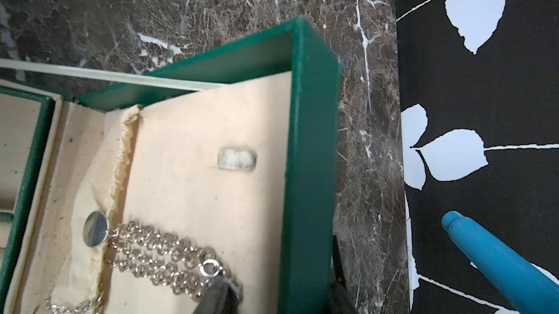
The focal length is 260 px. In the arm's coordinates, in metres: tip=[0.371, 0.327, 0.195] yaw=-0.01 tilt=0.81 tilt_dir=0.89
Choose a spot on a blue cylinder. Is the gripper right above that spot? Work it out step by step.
Blue cylinder: pixel (548, 307)
Going straight down, the gripper lands at: (273, 292)
Gap right in the image ≈ 0.196 m
Gap up in the image ≈ -0.037 m
Image right, in the arm's axes = (cos(yaw), sin(yaw)) = (cos(-0.01), sin(-0.01)) = (1.000, -0.010)
Image up, in the arm's axes = (-sin(yaw), cos(yaw)) = (0.010, 1.000)
Move = gap right × image right + gap up × image up = 0.196 × (1.000, -0.010) + (-0.037) × (0.010, 1.000) = (0.196, -0.039) m
Target = tip + move = (0.371, 0.327) + (0.196, -0.039) = (0.567, 0.288) m
Length of the move = √(0.196² + (-0.039)²) = 0.200 m
Lined up (within 0.02 m)? 0.200 ≥ 0.02, so no
